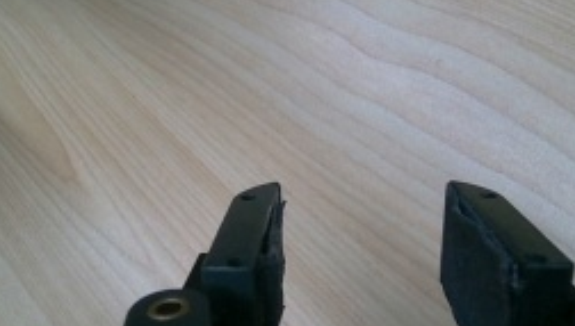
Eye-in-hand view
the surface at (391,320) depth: 0.144 metres.
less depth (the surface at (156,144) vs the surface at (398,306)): The surface at (398,306).
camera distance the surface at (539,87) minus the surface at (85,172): -0.036 metres.
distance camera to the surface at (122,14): 0.221 metres.
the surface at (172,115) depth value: 0.194 metres.
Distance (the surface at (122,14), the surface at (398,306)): 0.168 metres.
